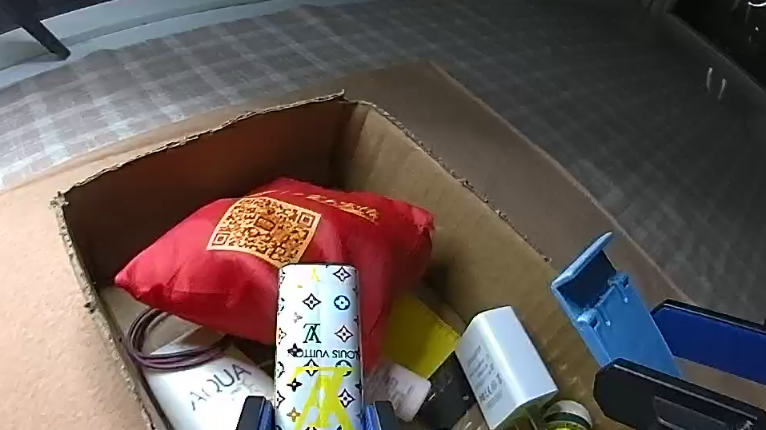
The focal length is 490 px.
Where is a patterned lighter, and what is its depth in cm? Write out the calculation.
Pixel: (317, 320)
Edge pixels: (275, 416), (362, 416)
Apparent size = 362 − 275 = 87 px
True size ≈ 2.2 cm
Depth = focal length × true size / apparent size = 490 × 2.2 / 87 = 12.4 cm
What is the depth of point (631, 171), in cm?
39.3
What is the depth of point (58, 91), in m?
0.34
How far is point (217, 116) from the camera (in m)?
0.33
